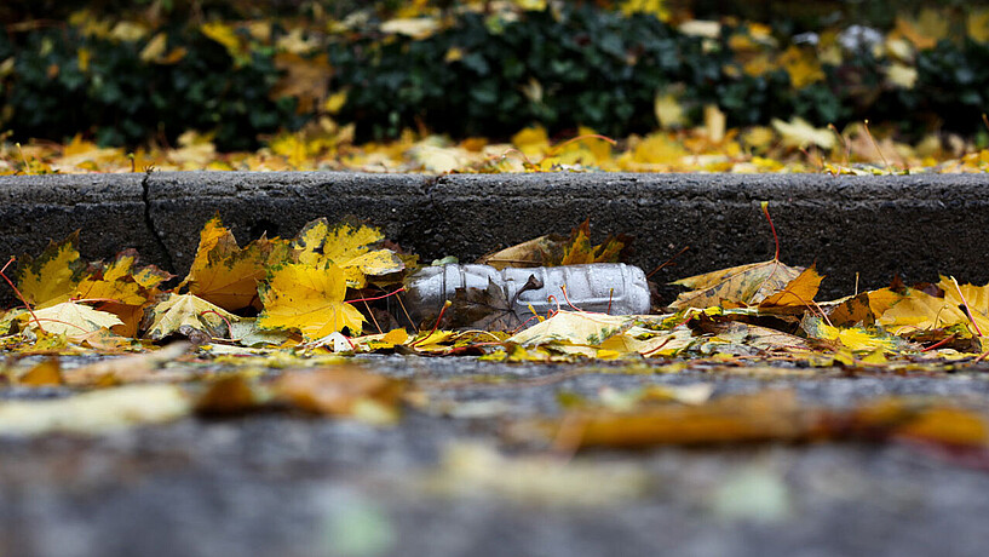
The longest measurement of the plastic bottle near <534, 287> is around 0.209 meters.
